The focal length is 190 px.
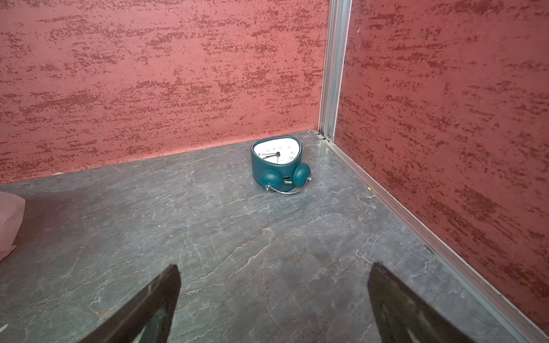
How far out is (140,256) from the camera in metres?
0.24

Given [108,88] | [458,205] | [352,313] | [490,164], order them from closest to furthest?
[352,313]
[490,164]
[458,205]
[108,88]

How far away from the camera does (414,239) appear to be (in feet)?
0.77

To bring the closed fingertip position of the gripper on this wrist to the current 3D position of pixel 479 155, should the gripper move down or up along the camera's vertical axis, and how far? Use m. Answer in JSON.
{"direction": "up", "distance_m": 0.063}

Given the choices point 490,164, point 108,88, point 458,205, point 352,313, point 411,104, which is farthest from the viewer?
point 108,88

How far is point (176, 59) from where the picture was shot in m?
0.37

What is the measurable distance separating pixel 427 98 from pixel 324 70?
0.789 feet

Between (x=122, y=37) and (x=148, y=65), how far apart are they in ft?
0.16

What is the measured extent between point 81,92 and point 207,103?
0.22m

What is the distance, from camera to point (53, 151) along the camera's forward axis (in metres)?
0.40

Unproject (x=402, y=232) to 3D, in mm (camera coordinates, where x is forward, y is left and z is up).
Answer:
(244, -167, -78)

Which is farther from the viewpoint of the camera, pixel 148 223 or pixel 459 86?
pixel 148 223

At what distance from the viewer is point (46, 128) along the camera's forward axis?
1.215ft

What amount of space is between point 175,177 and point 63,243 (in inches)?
6.41

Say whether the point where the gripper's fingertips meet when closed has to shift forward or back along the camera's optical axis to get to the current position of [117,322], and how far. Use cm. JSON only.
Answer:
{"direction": "back", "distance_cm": 2.9}

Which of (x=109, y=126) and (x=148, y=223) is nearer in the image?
(x=148, y=223)

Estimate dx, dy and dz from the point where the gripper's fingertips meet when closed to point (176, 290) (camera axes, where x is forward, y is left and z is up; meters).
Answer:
(0.001, 0.045, -0.007)

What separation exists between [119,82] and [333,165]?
428 millimetres

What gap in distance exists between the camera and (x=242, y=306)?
19.0cm

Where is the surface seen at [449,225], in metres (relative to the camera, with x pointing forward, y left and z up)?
(0.274, -0.254, -0.079)

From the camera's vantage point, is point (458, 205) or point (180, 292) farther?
point (458, 205)

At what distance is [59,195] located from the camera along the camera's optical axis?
0.34 metres

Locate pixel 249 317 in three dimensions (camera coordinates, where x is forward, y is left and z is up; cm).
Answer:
(18.2, 2.0, -13.4)

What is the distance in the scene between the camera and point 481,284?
240mm

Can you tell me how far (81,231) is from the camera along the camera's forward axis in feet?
0.89

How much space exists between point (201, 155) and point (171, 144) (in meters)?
0.09

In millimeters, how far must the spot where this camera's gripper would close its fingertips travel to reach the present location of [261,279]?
132
